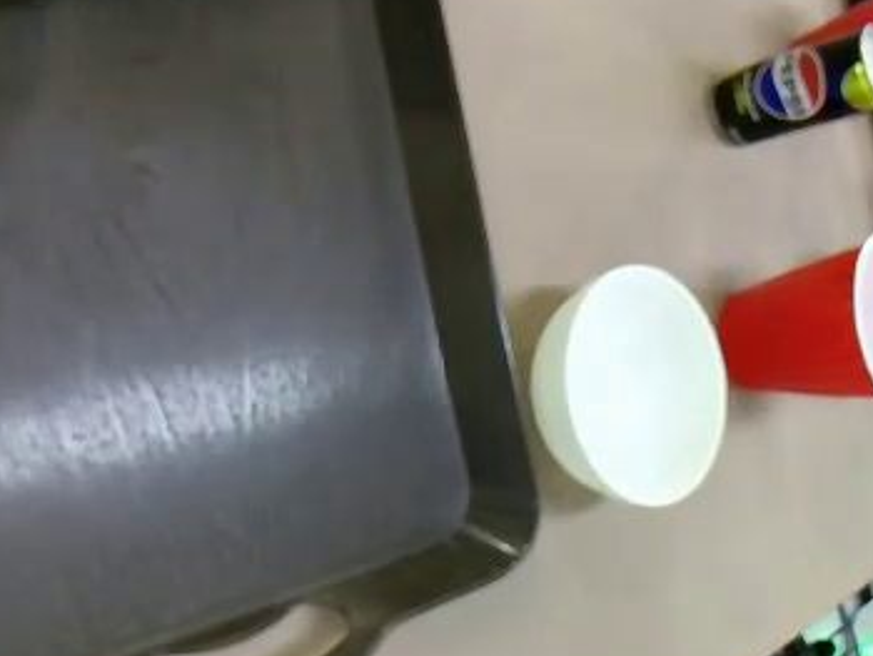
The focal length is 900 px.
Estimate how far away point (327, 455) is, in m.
0.35
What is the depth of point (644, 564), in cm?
48.4
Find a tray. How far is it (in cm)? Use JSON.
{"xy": [145, 367], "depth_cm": 29.6}
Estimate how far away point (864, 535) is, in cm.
66.4
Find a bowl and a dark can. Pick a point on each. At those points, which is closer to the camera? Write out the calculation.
Bowl: at (627, 375), depth ≈ 41.5 cm
Dark can: at (836, 81), depth ≈ 47.5 cm
Depths: 41.5 < 47.5
Closer: bowl
